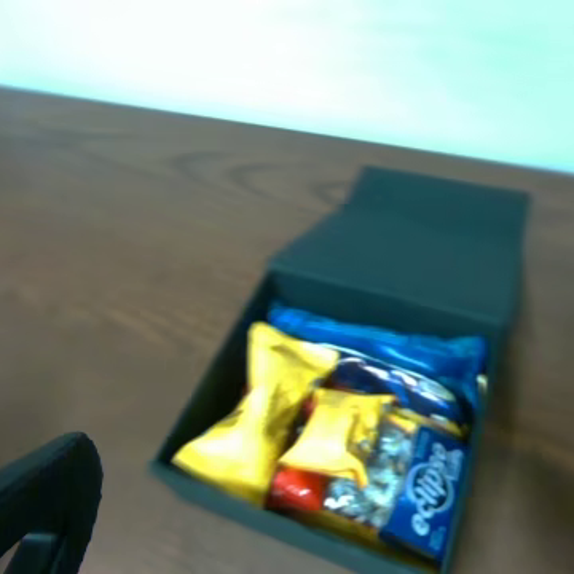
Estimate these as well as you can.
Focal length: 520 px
If I'm facing the camera, should I look to my right or left of the yellow packet at column 228, row 456 to find the blue packet at column 416, row 528?
A) left
B) right
Answer:
A
Pushing the blue packet at column 416, row 528 away from the yellow packet at column 228, row 456: right or left, camera view?
A) left
B) right
Answer:
B
